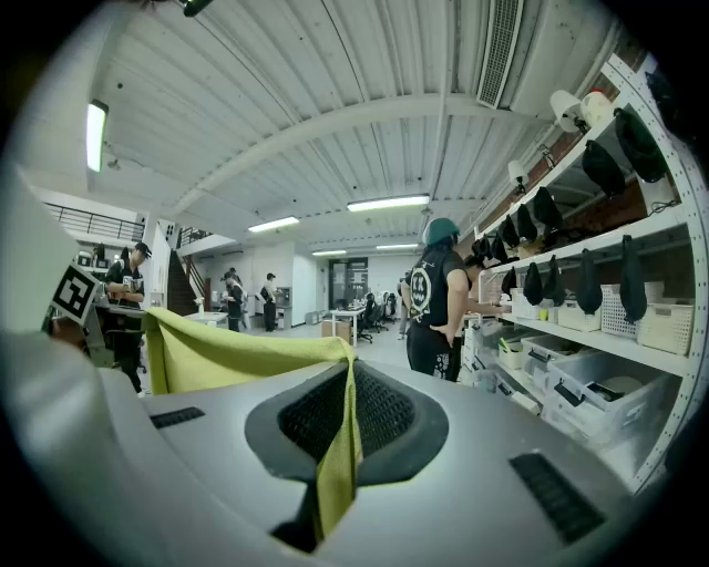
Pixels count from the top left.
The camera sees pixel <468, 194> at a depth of 92.2 in.
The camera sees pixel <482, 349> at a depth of 53.0 in.
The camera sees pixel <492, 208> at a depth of 81.4 in.
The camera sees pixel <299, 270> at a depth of 206.4 in.
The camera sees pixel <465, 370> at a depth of 80.6 in.
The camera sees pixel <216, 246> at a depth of 175.5 in.
